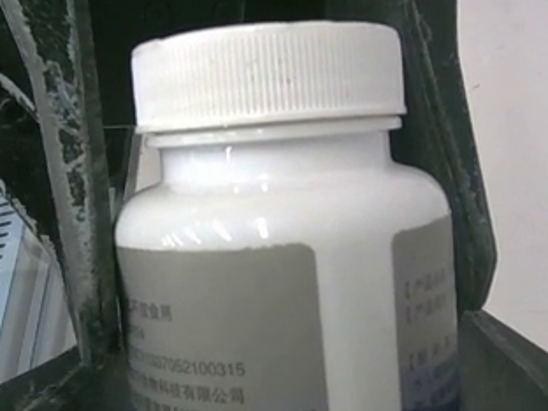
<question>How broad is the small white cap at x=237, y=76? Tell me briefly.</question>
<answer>1.2 cm</answer>
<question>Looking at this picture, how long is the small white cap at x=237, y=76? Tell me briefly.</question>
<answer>3.8 cm, roughly.</answer>
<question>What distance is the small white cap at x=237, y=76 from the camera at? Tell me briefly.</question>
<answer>It's roughly 8.5 cm from the lens.</answer>
